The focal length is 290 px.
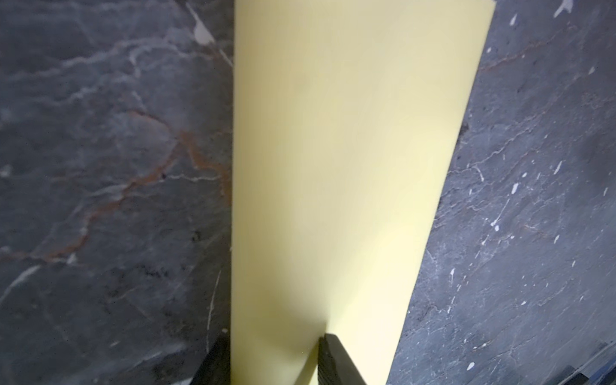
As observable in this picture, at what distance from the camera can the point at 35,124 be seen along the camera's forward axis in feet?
0.160

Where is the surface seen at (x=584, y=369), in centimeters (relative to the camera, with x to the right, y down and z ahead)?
(36.5, 22.2, 43.2)

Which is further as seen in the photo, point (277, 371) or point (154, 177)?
point (277, 371)

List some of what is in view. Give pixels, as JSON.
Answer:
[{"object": "paper", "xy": [332, 170]}]

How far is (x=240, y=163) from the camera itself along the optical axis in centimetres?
7.2

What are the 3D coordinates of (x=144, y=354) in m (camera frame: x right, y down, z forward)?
(-0.047, 0.044, 0.078)

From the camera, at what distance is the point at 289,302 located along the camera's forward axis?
87 mm

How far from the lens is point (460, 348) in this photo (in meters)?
0.194

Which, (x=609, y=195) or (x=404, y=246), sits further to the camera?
(x=609, y=195)

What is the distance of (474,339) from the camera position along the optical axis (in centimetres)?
20.0

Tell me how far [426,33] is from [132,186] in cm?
8.9

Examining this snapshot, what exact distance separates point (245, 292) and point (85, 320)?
0.135 ft

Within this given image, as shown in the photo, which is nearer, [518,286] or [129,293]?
[129,293]

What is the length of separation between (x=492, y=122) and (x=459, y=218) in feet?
0.130

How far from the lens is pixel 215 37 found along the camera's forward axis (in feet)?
0.198

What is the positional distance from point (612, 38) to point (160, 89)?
19.8cm

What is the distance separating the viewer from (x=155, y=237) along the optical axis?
0.068m

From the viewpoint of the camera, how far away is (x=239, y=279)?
0.271ft
